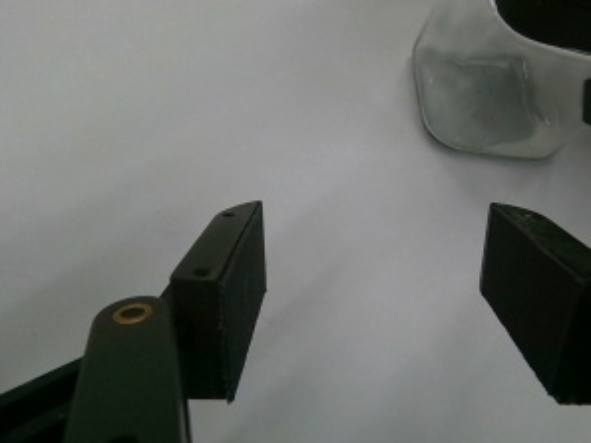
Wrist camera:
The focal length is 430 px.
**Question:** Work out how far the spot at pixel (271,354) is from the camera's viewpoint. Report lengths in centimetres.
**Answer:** 14.6

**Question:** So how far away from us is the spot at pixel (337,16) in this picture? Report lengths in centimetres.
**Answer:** 22.3

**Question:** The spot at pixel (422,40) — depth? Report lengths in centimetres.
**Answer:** 22.3

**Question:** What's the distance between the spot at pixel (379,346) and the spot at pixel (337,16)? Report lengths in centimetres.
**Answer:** 16.7

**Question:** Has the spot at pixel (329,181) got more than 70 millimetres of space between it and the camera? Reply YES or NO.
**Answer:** YES

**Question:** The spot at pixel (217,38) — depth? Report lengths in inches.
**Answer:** 8.1

